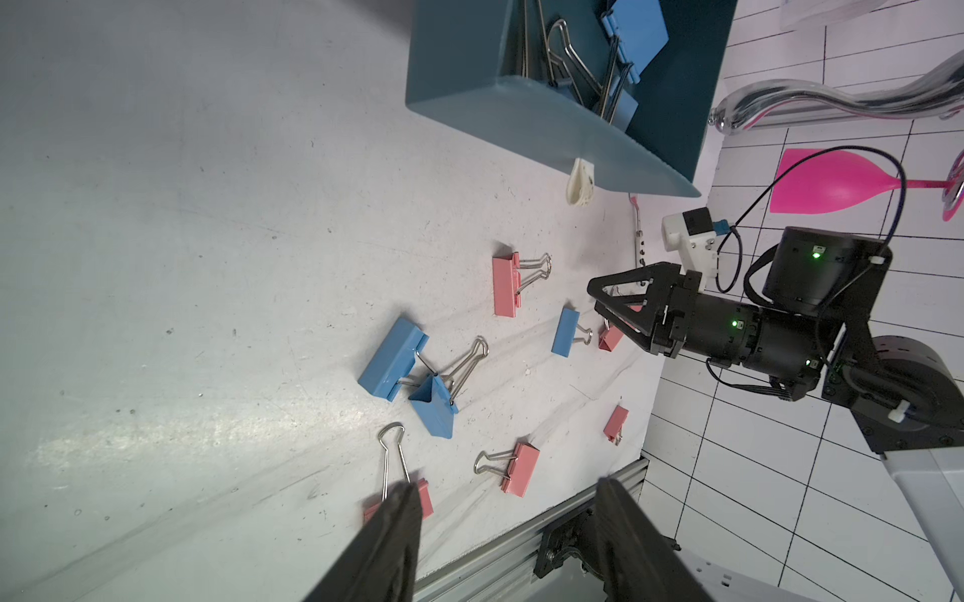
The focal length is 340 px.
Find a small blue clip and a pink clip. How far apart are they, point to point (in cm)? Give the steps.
Small blue clip: at (567, 327), depth ≈ 40.0 cm
Pink clip: at (614, 427), depth ≈ 55.7 cm
Difference in the image plane ≈ 19.7 cm
Depth difference = 55.7 - 40.0 = 15.7 cm
Total distance = √(difference in the image plane² + depth difference²) = √(19.7² + 15.7²) = 25.2 cm
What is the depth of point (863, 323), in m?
0.237
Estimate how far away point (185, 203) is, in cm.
15.3
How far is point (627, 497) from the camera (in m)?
0.083
